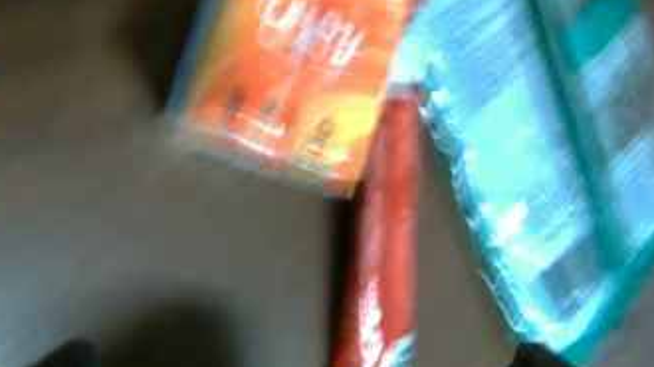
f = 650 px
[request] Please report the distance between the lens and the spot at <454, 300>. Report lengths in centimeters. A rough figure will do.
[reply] Maybe 25 cm.
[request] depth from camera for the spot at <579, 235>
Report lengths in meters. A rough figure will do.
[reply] I'd say 0.27 m.
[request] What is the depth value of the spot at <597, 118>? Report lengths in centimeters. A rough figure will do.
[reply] Estimated at 27 cm.
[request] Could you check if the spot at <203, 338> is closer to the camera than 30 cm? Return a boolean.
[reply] true
